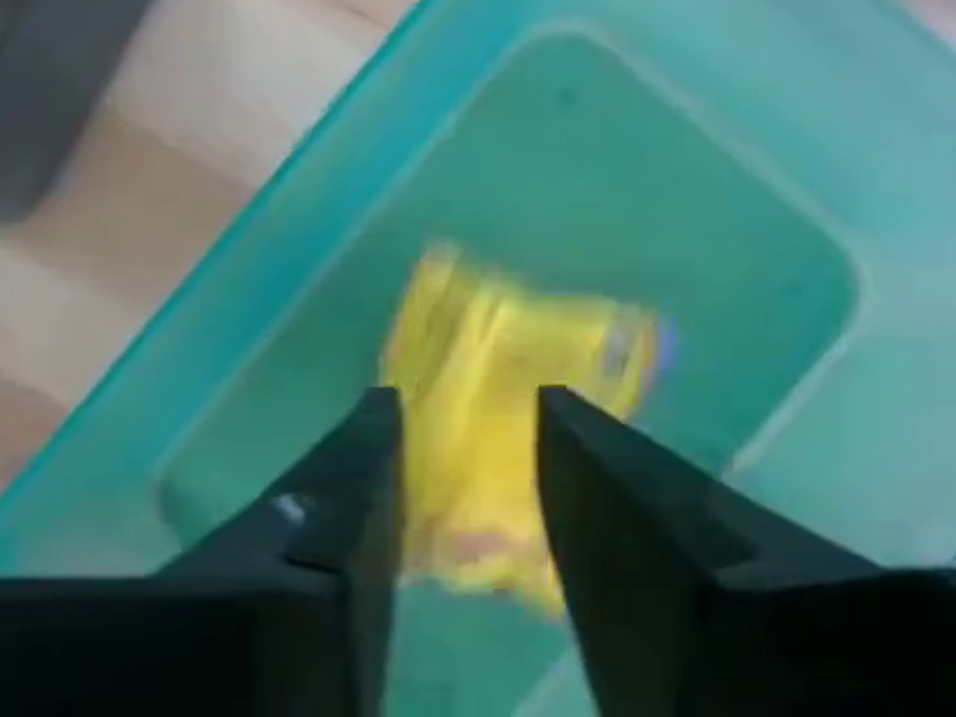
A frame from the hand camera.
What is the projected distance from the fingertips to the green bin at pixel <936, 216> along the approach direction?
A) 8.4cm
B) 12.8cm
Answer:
A
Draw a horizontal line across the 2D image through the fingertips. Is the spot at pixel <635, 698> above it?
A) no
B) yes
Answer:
A
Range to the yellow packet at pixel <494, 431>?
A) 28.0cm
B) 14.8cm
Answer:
B
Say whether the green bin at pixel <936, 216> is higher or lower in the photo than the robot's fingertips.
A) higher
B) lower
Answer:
A
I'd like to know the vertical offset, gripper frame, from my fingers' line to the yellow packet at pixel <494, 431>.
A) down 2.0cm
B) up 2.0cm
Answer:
A
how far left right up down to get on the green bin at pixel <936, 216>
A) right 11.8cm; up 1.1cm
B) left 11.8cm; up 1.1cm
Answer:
A
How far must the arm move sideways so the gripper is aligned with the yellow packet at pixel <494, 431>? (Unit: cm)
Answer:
right 0.5cm
